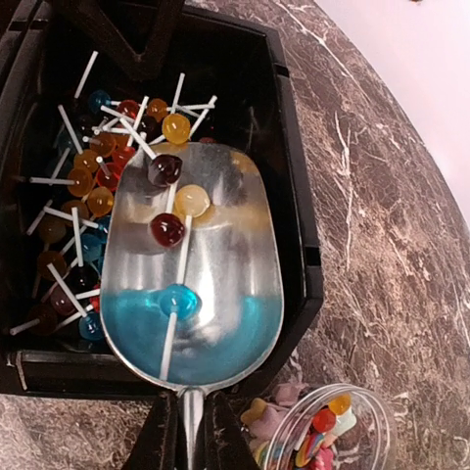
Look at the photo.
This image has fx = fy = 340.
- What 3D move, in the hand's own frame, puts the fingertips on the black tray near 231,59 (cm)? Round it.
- 2 centimetres right / 10 centimetres up / 13 centimetres forward
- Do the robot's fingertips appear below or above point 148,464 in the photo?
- above
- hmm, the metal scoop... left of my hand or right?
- right
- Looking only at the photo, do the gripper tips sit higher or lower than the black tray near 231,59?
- lower
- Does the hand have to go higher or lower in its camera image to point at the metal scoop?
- up
